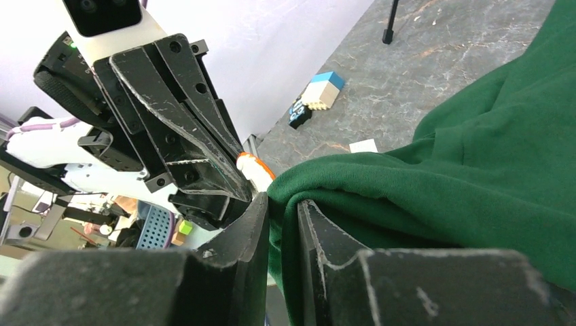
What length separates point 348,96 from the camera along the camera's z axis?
1.651 feet

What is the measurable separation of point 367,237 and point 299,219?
43 mm

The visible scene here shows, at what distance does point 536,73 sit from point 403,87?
0.551 ft

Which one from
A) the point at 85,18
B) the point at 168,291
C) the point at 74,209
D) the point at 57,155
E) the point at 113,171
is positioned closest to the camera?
the point at 168,291

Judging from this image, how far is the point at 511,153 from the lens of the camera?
217 millimetres

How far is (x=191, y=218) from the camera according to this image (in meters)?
0.454

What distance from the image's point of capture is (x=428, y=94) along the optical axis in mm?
360

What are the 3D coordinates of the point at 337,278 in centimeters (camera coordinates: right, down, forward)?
(0.8, 1.8, 4.6)

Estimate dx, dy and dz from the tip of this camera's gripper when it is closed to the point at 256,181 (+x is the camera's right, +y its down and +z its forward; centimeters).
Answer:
(-1.4, -0.7, 0.5)

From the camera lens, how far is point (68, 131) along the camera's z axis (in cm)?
35.9

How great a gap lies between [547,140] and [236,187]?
219 mm

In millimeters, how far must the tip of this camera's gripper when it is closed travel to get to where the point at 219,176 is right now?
56

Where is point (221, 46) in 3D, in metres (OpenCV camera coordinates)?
(-0.144, -0.262, 0.653)

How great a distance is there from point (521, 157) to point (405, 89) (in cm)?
20.9

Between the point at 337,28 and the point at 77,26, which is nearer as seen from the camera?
the point at 77,26

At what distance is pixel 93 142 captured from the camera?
1.054 feet

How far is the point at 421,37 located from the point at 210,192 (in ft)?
1.289

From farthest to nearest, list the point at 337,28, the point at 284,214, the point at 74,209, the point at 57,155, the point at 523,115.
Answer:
the point at 74,209, the point at 337,28, the point at 57,155, the point at 523,115, the point at 284,214

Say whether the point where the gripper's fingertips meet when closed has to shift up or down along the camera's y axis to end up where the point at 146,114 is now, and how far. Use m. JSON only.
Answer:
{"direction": "up", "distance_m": 0.050}

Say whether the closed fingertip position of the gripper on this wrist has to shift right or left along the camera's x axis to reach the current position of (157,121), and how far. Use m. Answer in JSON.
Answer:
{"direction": "left", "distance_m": 0.086}

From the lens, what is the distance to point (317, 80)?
555 millimetres

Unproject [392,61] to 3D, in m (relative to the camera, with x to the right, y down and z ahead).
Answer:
(0.164, -0.159, 0.452)

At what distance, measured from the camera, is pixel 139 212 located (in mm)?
831

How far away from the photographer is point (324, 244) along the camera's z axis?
81 mm

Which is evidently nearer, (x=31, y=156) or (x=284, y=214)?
(x=284, y=214)

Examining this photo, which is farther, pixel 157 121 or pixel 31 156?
pixel 31 156

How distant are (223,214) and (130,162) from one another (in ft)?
0.583
